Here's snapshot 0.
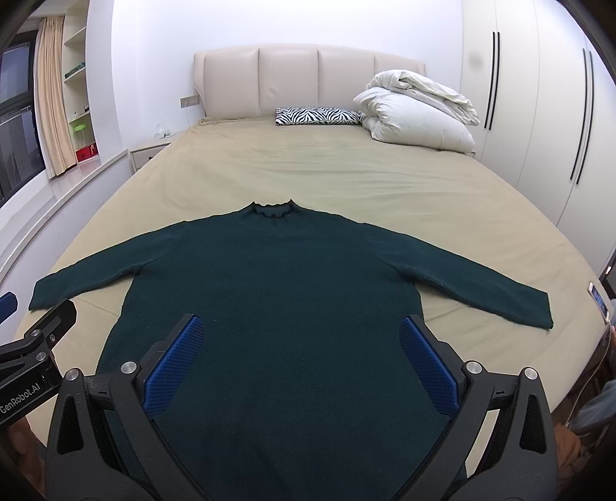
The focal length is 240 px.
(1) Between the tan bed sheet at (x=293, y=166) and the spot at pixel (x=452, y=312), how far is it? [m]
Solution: 0.6 metres
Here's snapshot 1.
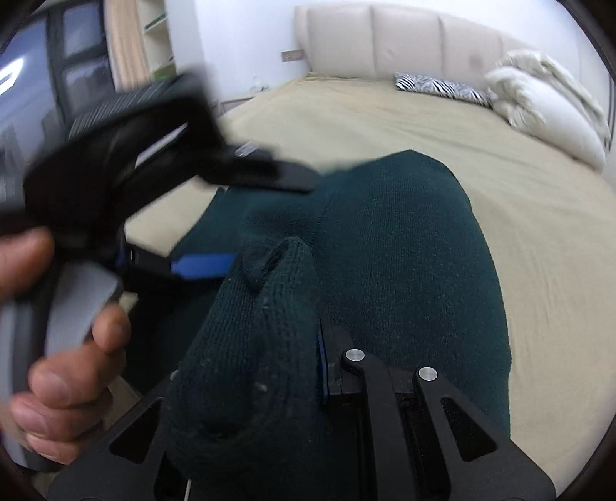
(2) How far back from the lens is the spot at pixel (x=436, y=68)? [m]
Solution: 1.1 metres
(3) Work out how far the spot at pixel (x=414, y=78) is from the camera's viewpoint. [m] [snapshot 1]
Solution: 1.2 metres
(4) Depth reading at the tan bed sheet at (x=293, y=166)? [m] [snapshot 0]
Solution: 0.7 metres
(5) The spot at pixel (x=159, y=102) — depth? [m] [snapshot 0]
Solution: 1.5 metres
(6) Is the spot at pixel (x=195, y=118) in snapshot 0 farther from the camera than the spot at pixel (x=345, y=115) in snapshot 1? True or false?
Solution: True
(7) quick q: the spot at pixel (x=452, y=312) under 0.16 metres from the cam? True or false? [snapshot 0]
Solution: False
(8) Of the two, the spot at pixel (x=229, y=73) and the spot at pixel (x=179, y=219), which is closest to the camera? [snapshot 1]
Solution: The spot at pixel (x=179, y=219)
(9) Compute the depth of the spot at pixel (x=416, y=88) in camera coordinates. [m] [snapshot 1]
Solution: 1.1 metres
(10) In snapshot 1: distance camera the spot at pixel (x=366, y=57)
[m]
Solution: 1.2 metres
